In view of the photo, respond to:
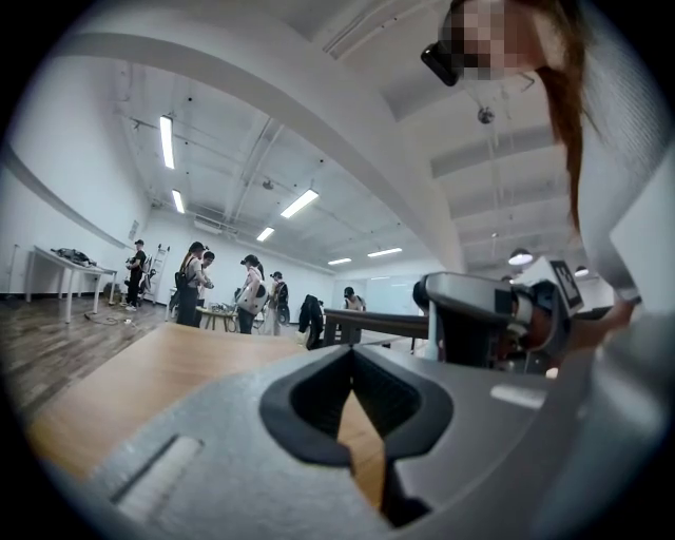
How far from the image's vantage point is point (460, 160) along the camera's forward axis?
6.099 ft

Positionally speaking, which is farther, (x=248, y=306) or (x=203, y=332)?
(x=248, y=306)

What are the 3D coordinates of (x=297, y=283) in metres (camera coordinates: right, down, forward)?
(-1.397, 0.521, 5.116)

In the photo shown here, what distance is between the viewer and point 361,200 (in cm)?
315.8

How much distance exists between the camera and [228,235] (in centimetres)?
378.1

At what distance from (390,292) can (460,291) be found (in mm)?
4964

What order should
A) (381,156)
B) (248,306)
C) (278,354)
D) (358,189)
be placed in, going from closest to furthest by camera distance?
(278,354), (381,156), (248,306), (358,189)

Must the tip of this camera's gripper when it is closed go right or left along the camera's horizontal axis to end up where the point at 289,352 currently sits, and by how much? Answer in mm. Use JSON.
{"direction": "left", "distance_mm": 267}

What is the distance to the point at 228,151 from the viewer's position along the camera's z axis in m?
1.907

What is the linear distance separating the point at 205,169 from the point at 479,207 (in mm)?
5571

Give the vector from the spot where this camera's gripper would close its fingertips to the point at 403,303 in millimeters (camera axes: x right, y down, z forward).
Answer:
(1882, 1023, 4407)

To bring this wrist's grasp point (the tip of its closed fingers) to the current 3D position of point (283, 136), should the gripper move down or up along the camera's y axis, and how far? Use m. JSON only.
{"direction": "up", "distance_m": 1.951}

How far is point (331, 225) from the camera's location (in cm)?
419.7

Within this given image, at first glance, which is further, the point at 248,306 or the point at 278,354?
the point at 248,306

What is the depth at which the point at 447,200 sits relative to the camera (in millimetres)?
2757

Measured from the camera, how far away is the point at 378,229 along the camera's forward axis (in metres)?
4.184

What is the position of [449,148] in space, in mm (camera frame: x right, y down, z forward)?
(1627, -1778, 1749)

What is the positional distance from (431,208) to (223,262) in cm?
480.7

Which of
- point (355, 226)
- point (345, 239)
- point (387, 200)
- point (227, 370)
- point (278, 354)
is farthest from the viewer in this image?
point (345, 239)

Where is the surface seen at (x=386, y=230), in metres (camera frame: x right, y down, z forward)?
(1.263, -1.014, 4.193)

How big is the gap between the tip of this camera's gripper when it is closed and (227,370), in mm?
551

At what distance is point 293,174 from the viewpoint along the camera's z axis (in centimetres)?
260.9

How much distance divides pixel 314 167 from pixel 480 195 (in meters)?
3.172

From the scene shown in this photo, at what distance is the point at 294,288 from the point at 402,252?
3.670 m

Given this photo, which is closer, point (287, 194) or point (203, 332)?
point (203, 332)

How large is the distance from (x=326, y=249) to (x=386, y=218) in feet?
7.706

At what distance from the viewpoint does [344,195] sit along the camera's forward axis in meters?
3.057
